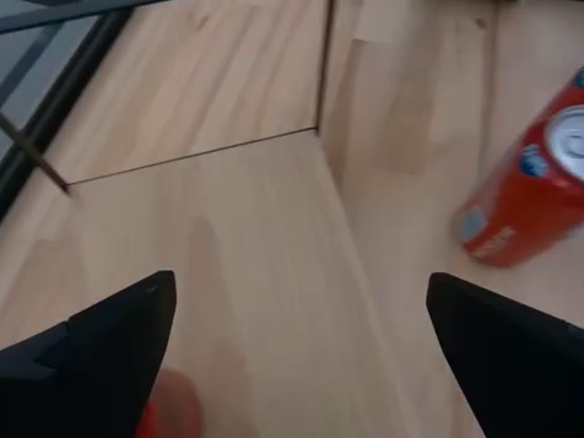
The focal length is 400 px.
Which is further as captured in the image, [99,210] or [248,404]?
[99,210]

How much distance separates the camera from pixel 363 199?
0.345 m

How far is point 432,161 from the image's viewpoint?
1.190 ft

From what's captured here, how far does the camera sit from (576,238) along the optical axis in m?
0.332

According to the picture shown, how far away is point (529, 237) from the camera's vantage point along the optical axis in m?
0.264

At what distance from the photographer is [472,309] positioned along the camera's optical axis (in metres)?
0.090

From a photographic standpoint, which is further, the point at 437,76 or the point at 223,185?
the point at 437,76

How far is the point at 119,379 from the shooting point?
7.2 centimetres

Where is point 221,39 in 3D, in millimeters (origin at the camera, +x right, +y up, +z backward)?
(-77, 194, -427)

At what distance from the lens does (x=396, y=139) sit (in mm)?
373

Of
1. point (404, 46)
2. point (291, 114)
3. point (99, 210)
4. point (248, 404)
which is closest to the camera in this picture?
point (248, 404)

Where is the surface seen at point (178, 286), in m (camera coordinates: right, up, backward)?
(-0.078, -0.047, -0.270)

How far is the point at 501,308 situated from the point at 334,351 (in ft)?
0.616

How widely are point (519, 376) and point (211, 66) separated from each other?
40.3 cm

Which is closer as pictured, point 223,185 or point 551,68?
point 223,185

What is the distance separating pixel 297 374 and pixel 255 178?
0.143 metres

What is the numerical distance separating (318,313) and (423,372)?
0.300 feet

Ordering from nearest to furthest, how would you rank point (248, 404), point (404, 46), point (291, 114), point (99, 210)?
point (248, 404)
point (99, 210)
point (291, 114)
point (404, 46)

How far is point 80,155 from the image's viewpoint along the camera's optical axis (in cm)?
36.1

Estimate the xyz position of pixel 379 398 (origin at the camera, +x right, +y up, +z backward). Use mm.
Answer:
(54, -111, -247)

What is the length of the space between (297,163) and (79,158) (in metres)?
0.209

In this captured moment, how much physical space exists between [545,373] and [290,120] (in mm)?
335

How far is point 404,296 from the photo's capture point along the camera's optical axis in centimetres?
31.0
